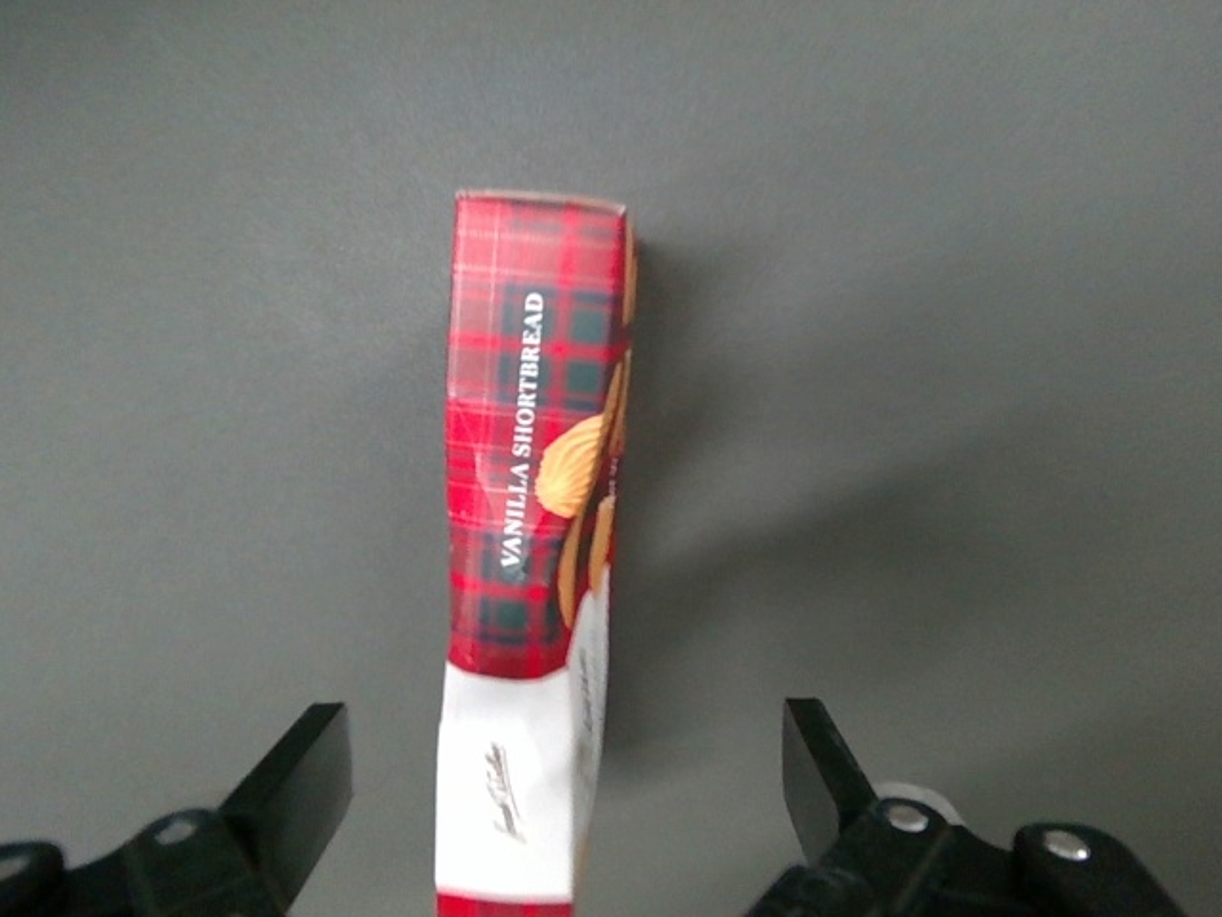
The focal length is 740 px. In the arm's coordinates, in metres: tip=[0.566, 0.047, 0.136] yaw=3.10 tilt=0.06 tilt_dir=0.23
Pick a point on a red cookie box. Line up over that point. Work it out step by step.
Red cookie box: at (537, 574)
Going straight down, the gripper lands at: (575, 647)
Offset right in the image: about -0.008 m
Offset up in the image: about 0.024 m
Image right, in the arm's axes = (cos(yaw), sin(yaw)) = (cos(3.10), sin(3.10)) = (-0.999, 0.042)
Image up, in the arm's axes = (-sin(yaw), cos(yaw)) = (-0.042, -0.999)
Move = offset right * image right + offset up * image up = -0.008 * (-0.999, 0.042) + 0.024 * (-0.042, -0.999) = (0.007, -0.024) m
Target = tip + move = (0.566, 0.047) + (0.007, -0.024) = (0.573, 0.023) m
Length of the move = sqrt(0.007^2 + (-0.024)^2) = 0.025 m
Already lined up (within 0.02 m)? 0.025 >= 0.02, so no
